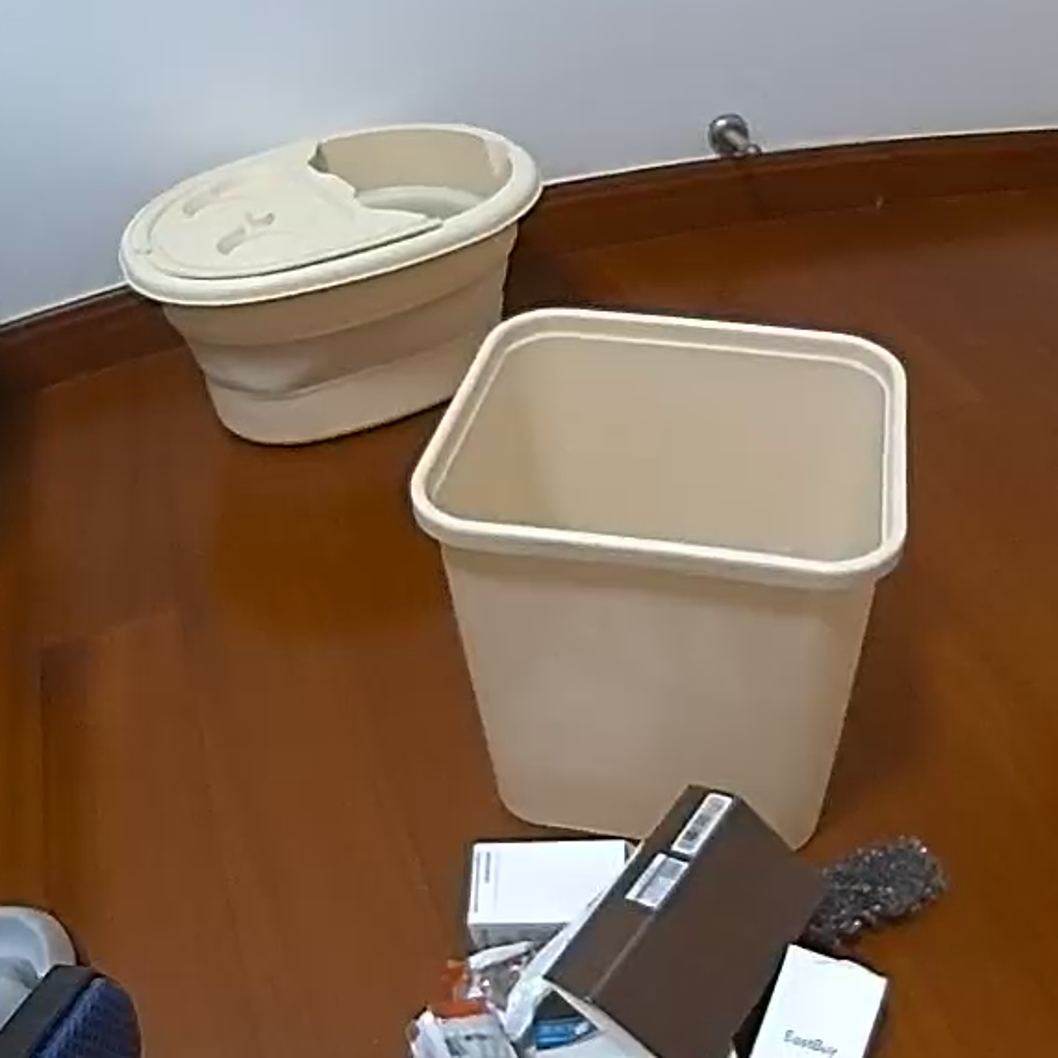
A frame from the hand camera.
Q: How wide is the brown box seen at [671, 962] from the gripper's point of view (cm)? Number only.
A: 9.6
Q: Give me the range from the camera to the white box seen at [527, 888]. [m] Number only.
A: 0.616
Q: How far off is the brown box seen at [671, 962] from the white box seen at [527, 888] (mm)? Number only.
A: 105
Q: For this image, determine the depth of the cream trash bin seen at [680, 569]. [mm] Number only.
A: 520
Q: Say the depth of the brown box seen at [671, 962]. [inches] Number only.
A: 21.6
